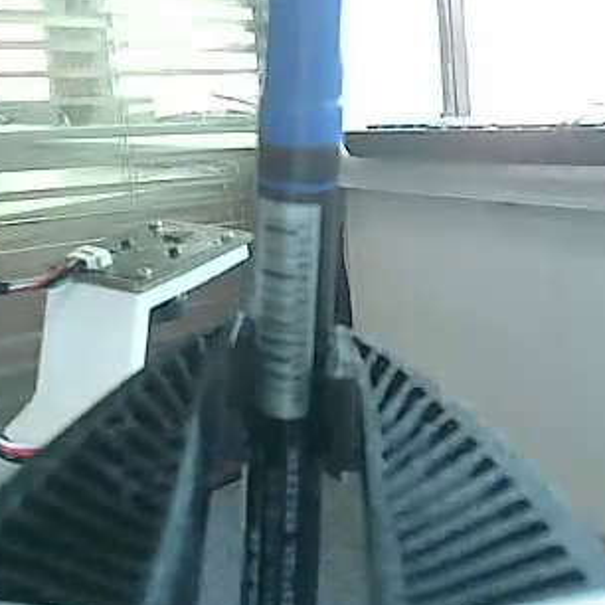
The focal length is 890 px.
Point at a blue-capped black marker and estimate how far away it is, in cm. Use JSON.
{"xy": [299, 145], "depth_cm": 11.5}
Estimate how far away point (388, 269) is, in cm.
77.3
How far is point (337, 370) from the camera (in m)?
0.12
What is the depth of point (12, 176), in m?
0.69
